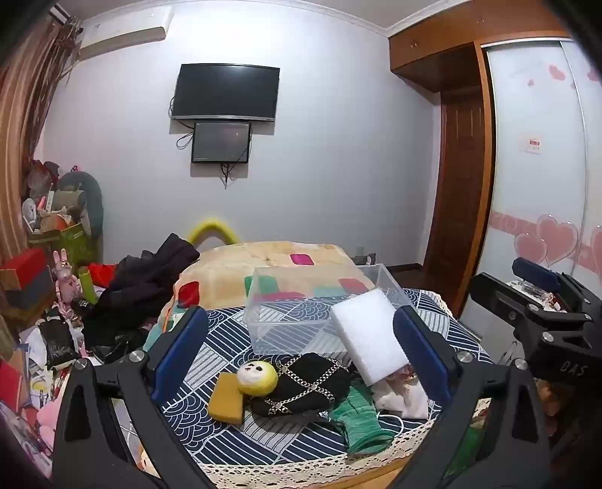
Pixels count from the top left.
How far into the scene is the surface at (459,340), counting from the camera, in centimetres? Say it as you would aloud.
Answer:
thirty-two centimetres
Let me know the depth of the surface at (328,306). Give it in centimetres. Say it as you would aloud.
Answer:
forty-four centimetres
Tell me the distance between the surface at (176,155) and the surface at (221,101). Give it in centimetres. Say it as you would aloud.
Answer:
forty-eight centimetres
